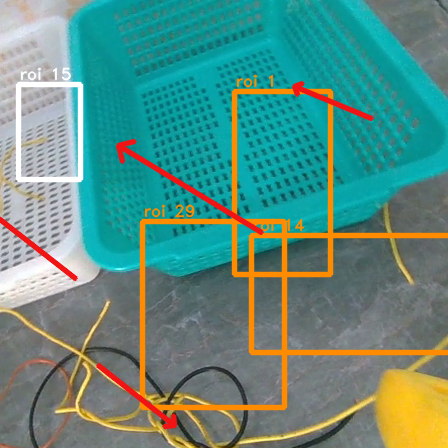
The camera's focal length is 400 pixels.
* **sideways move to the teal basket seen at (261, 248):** 6.5 centimeters right.
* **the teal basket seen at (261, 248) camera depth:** 33.8 centimeters.
